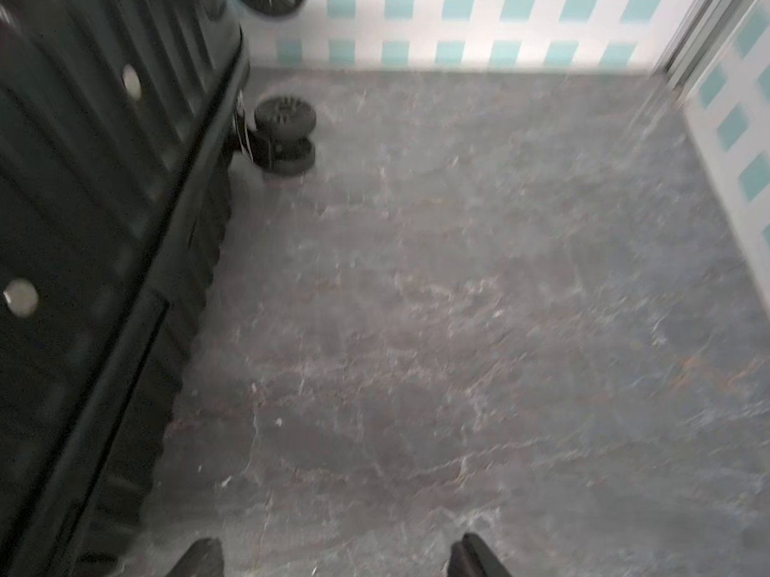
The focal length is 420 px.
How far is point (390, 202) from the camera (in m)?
0.371
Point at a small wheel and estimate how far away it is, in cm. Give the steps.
Position in the image: (285, 116)
Opposite edges: (254, 118), (316, 118)
Span in pixels = 316 - 254 = 62 px
True span ≈ 5.4 cm
Distance = focal length × true span / span in pixels = 420 × 5.4 / 62 = 36.6 cm
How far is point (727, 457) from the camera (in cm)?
26.9
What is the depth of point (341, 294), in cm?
32.9
